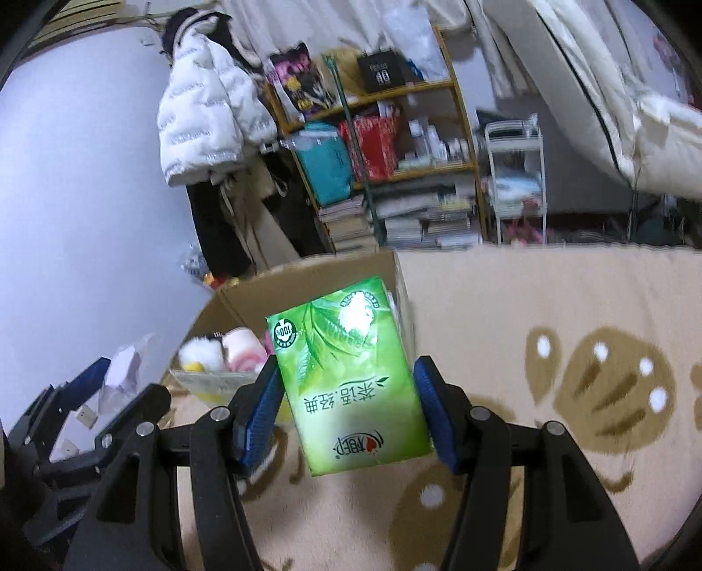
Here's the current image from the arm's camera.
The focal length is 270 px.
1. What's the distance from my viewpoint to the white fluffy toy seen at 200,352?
About 250 mm
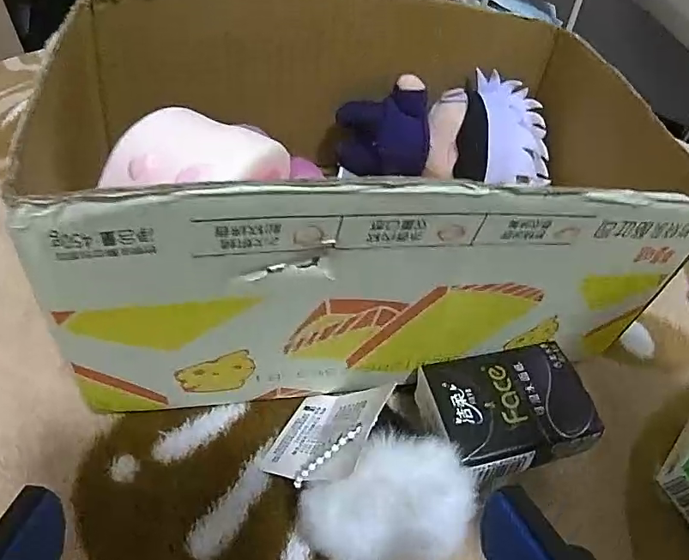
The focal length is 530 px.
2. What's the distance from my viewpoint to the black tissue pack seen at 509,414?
About 183 mm
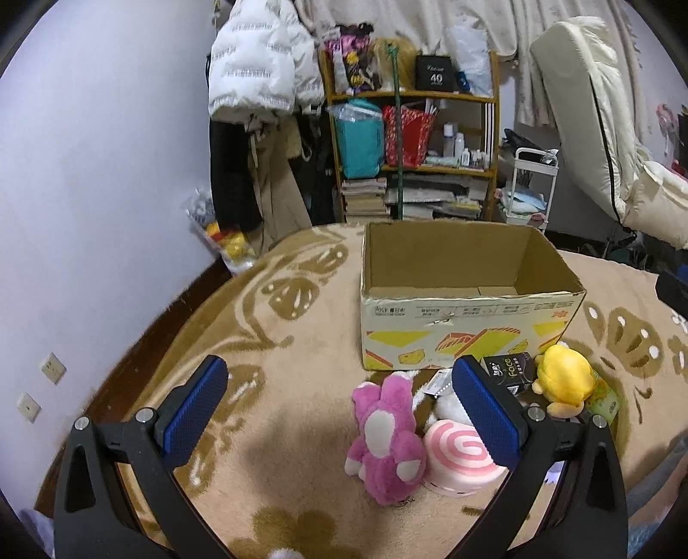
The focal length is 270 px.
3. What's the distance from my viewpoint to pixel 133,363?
About 782 mm
